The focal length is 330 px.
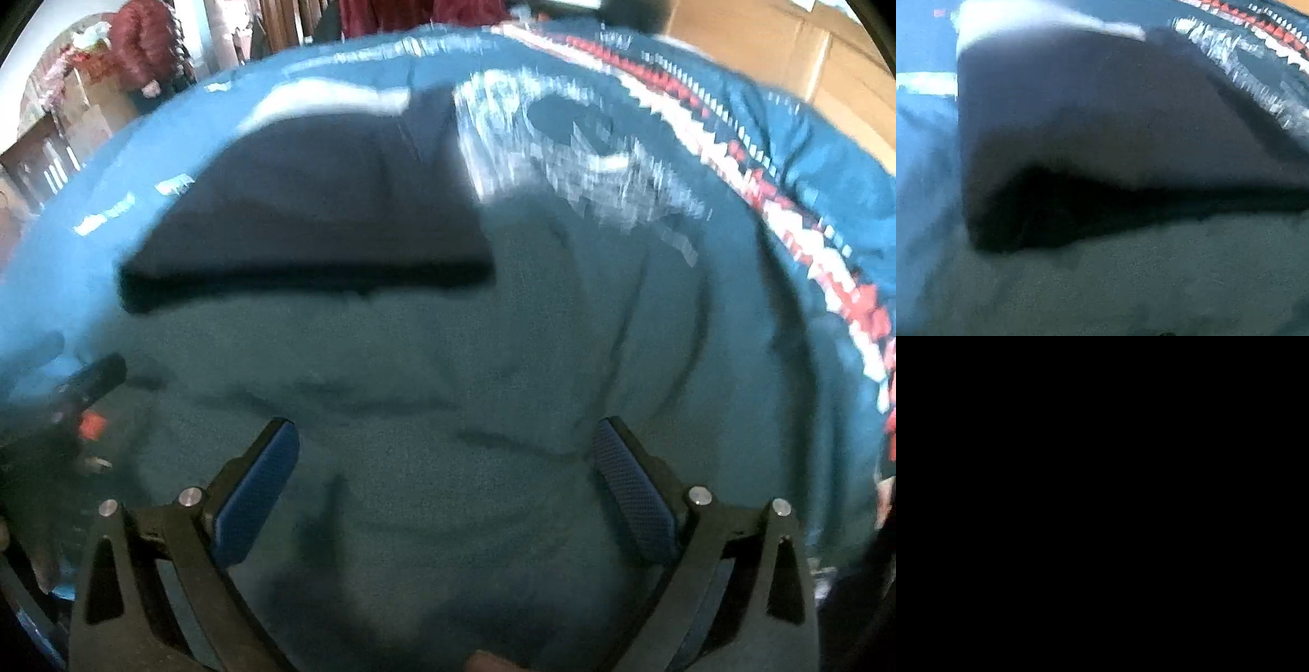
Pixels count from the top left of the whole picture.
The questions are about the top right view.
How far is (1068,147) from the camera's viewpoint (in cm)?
14.1

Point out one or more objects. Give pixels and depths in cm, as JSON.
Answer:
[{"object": "dark teal garment", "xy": [1070, 313], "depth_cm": 10.9}, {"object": "folded black garment", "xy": [1097, 125], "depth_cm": 16.1}]

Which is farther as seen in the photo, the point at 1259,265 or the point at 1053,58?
the point at 1053,58

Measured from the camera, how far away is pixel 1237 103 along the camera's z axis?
0.251 meters

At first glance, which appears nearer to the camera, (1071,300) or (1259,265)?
(1071,300)

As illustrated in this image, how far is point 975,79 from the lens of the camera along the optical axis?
7.77 inches

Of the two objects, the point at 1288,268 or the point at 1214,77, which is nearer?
the point at 1288,268

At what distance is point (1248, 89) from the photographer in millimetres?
339

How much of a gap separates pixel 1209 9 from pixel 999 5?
521mm

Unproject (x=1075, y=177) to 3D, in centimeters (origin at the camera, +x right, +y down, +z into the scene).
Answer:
(-1.1, 0.3, 13.0)

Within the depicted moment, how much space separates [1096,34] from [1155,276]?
0.225m

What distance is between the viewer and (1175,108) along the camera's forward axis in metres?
0.200

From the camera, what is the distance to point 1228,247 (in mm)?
145

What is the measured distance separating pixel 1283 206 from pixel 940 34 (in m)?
0.388

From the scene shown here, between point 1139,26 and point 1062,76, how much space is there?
281 millimetres

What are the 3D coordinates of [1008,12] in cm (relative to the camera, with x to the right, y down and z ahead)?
(-9.5, -18.6, 34.8)

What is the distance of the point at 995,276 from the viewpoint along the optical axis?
0.115m

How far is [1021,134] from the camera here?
0.146 meters
